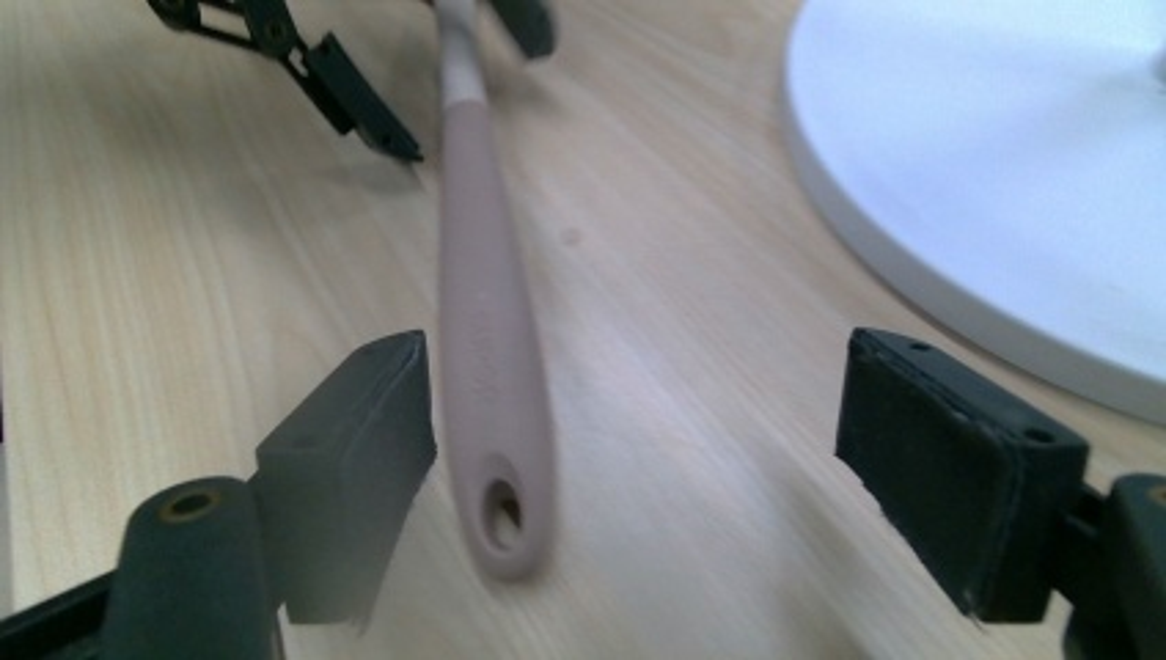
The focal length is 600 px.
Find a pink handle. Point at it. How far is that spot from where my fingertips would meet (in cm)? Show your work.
Where the fingertips would meet: pixel (628, 375), depth ~ 11.2 cm
Pink handle: pixel (499, 449), depth ~ 11.8 cm
Forward = object depth - fingertip depth = 11.8 - 11.2 = 0.6 cm
Right of the fingertips ~ -2.5 cm
Down from the fingertips ~ 1.5 cm
Total distance = sqrt(forward**2 + right**2 + down**2) = sqrt(0.6**2 + (-2.5)**2 + 1.5**2) = 3.0 cm
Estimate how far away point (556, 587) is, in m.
0.115
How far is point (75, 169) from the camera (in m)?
0.209
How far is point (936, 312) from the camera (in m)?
0.134
